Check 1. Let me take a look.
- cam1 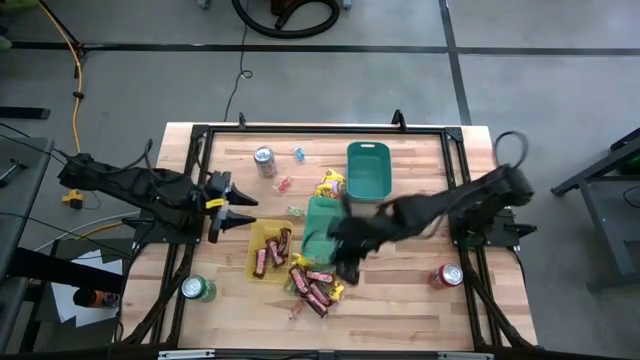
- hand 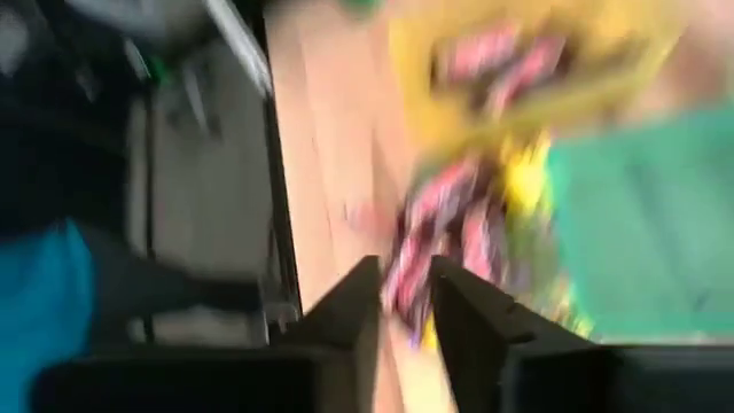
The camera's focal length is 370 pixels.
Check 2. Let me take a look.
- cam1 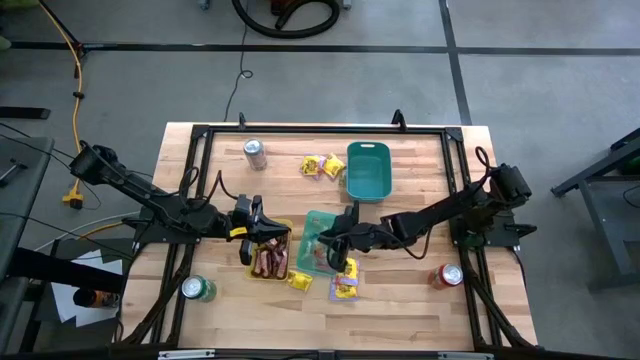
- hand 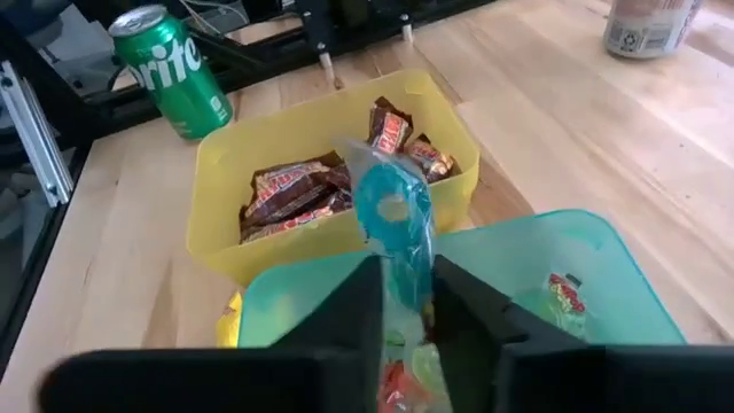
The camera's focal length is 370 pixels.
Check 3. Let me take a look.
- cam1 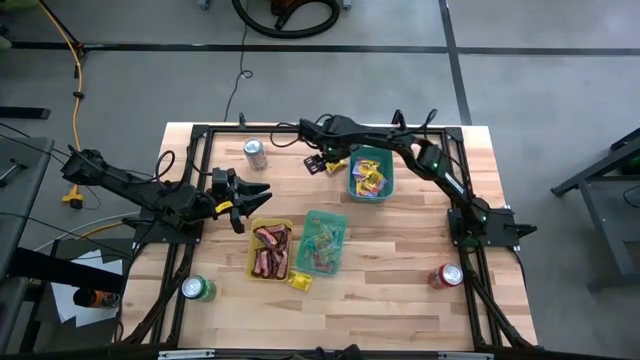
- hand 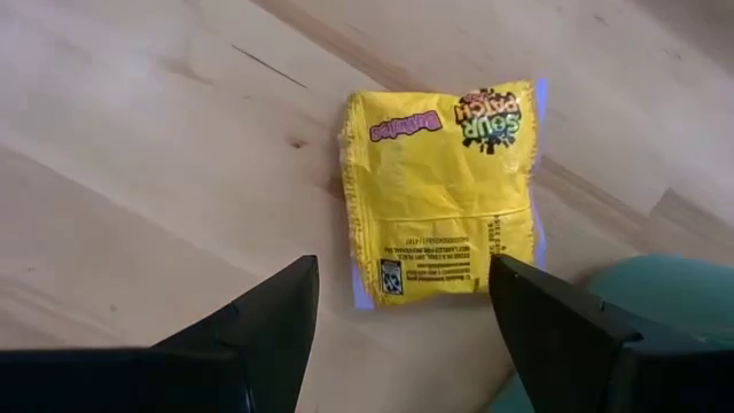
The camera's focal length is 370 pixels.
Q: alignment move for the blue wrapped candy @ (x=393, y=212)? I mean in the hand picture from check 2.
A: Shift it 0.2 in left and 0.7 in up.
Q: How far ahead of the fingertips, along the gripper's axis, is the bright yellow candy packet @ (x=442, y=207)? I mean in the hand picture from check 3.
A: 0.9 in or so.
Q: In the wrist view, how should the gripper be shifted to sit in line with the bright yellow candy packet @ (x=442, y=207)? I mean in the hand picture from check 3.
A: Shift 0.5 in right and 0.4 in up.
